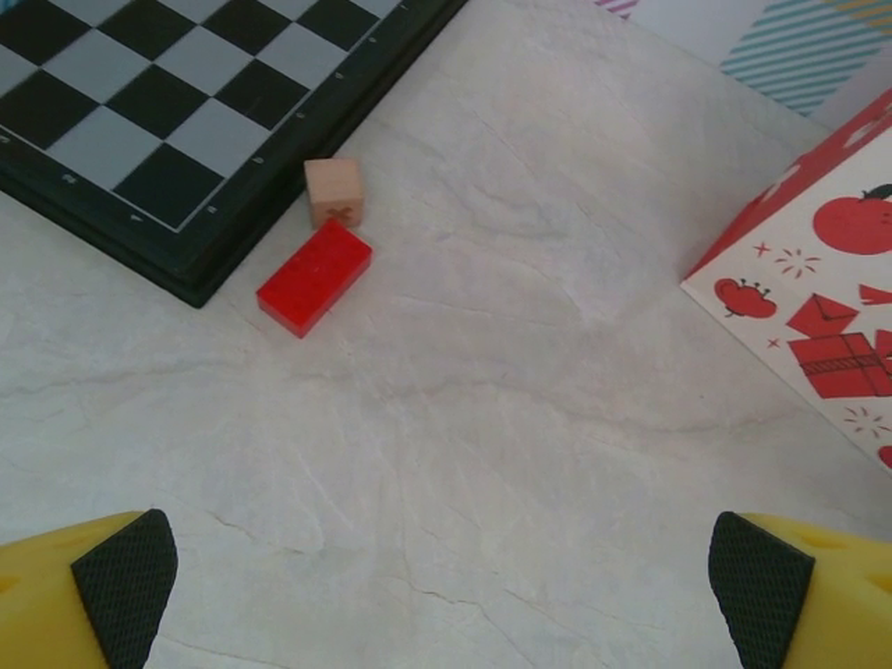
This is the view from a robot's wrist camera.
To point right at the tan block at x=335, y=191, I need to shift 5.9 cm to the left and 1.0 cm up.
The red block at x=315, y=258 lies ahead of the gripper tips, along the gripper axis, by 22.5 cm.
Moving straight along its axis, the tool tip reaches the level of the tan block at x=335, y=191 after 24.8 cm.
